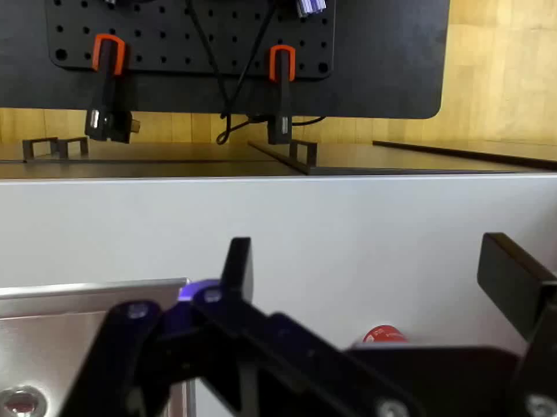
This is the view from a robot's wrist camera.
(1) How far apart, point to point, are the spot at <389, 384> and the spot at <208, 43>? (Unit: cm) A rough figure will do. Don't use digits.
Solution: forty-eight centimetres
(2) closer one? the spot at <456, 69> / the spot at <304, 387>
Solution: the spot at <304, 387>
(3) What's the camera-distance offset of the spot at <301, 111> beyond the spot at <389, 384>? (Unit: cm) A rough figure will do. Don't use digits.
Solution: forty-eight centimetres
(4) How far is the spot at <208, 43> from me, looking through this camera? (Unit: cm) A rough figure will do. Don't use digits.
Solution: forty-nine centimetres
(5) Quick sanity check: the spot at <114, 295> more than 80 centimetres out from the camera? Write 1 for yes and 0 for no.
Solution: 0
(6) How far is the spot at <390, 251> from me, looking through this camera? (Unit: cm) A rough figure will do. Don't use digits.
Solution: fifty-two centimetres
